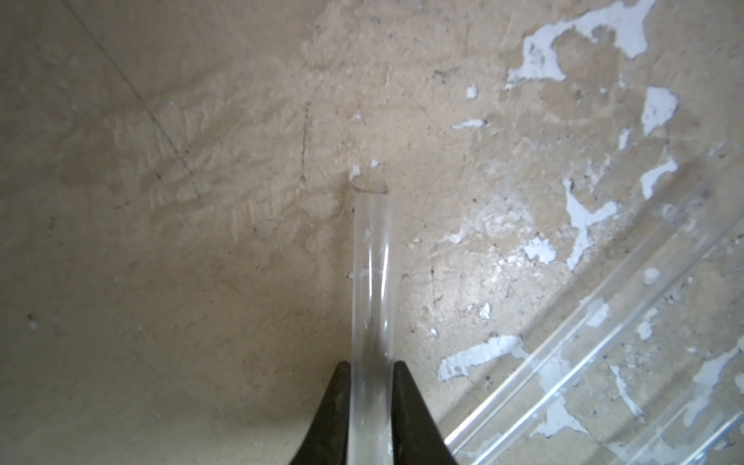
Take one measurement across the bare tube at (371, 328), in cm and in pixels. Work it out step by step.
Real span ~ 1.5 cm
Edge pixels: (352, 328), (393, 329)
Span in the image = sqrt((393 - 352)**2 + (329 - 328)**2) = 41 px
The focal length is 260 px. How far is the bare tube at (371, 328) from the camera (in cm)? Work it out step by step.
Depth = focal length * real span / span in the image = 260 * 1.5 / 41 = 9.5 cm
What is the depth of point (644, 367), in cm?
11.1
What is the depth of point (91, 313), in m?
0.085
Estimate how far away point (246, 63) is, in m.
0.079
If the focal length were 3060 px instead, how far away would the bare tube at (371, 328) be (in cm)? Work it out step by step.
Depth = focal length * real span / span in the image = 3060 * 1.5 / 41 = 112.0 cm
